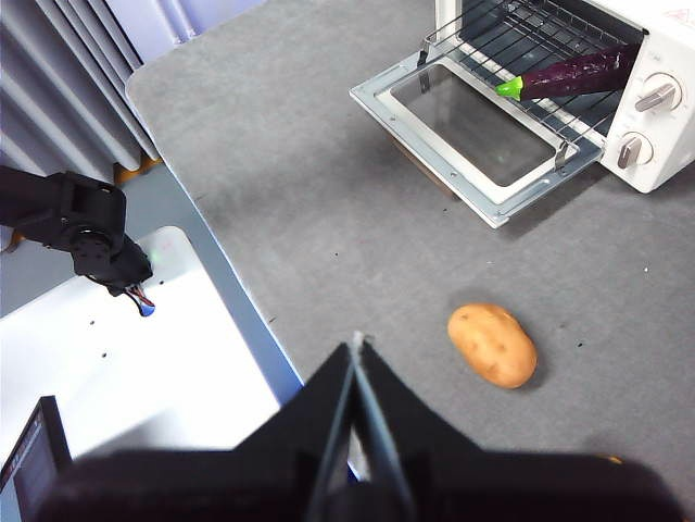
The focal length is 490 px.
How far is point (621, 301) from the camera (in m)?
0.510
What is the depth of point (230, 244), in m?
0.620
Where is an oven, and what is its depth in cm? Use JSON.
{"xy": [652, 65], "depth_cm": 43.8}
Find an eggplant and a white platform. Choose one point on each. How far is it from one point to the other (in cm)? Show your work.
Eggplant: at (570, 74), depth ≈ 52.7 cm
White platform: at (131, 371), depth ≈ 54.7 cm
Gap across the image ≈ 57.7 cm
Depth gap = 54.7 − 52.7 = 2.0 cm
Distance = √(gap across the image² + depth gap²) = √(57.7² + 2.0²) = 57.7 cm
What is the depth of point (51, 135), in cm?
146.5
